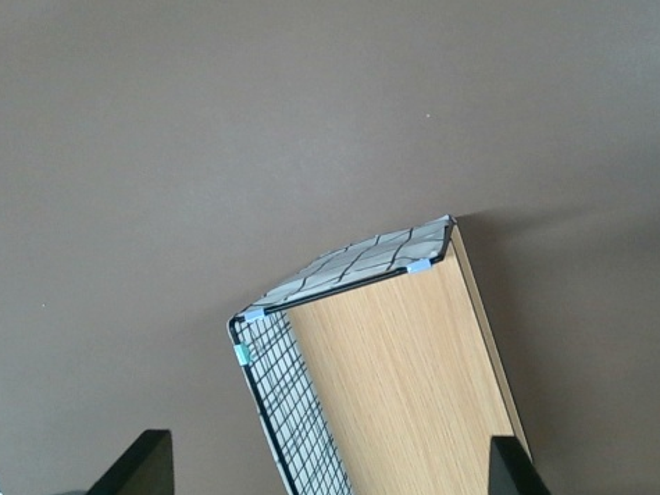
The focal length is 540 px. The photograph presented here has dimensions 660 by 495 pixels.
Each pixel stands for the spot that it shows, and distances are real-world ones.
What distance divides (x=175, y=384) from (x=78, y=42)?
0.414 meters

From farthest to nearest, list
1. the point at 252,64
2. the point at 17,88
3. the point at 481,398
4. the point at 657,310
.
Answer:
the point at 17,88, the point at 252,64, the point at 657,310, the point at 481,398

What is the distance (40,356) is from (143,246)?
0.686ft

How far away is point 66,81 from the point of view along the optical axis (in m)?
0.649

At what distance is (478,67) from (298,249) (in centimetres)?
27.0

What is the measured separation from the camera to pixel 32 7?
0.648 metres

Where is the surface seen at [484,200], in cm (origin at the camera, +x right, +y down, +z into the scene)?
(16.1, -4.8, 55.2)

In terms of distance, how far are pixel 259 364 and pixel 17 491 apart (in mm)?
542

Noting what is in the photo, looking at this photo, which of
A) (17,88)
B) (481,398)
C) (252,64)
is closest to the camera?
(481,398)

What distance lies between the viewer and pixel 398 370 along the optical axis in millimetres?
473

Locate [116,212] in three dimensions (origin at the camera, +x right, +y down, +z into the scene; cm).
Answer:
(-25.2, -4.1, 65.4)

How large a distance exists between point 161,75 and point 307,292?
1.162 feet

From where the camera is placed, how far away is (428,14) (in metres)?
0.542

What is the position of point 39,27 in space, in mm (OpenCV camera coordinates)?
(-333, -253, 648)

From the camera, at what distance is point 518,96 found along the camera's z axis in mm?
532

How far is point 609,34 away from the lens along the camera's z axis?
0.504 m

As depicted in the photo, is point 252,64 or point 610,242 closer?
point 610,242

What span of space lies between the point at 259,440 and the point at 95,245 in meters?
0.307

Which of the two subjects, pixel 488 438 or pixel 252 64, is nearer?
pixel 488 438

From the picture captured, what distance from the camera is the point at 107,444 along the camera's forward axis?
27.80 inches

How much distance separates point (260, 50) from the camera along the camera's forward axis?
1.933 feet

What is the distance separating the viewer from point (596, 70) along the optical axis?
0.511 meters

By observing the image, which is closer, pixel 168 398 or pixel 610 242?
pixel 610 242
